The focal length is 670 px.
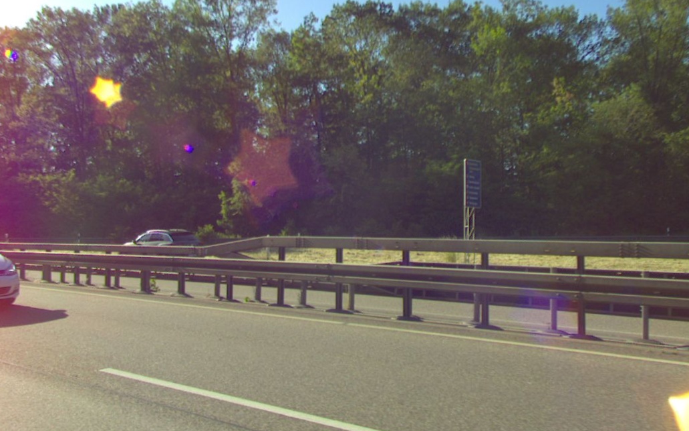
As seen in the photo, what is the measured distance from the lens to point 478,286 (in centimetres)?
901

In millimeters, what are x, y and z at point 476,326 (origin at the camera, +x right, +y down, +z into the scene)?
(2422, 1980, 12457)

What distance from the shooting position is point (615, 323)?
12.7 meters

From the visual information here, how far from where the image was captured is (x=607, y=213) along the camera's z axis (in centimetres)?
4953

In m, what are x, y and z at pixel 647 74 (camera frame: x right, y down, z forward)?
(29.64, -13.41, 66.70)

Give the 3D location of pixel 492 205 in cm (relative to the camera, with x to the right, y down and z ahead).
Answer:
(1259, -83, 5768)

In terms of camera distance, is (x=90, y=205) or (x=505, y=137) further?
(x=505, y=137)

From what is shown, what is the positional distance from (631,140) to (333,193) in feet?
79.8

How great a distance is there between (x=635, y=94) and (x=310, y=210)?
91.7 feet

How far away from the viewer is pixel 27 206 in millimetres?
63393

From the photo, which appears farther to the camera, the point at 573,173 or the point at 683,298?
the point at 573,173

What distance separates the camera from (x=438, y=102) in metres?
60.9

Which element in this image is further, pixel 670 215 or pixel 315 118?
pixel 315 118

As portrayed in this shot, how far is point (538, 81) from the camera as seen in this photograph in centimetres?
7820

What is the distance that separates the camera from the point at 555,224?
50296 mm

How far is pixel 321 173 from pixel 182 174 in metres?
28.4

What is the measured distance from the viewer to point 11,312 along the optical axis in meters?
10.9

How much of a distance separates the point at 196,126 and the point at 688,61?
4810 cm

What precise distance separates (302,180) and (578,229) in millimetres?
22753

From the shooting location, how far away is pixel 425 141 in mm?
60231

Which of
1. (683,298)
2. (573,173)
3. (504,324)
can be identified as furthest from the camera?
(573,173)

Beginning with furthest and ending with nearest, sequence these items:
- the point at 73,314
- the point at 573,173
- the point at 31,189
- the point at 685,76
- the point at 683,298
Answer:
the point at 685,76, the point at 31,189, the point at 573,173, the point at 73,314, the point at 683,298

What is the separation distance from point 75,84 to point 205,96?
1922 cm
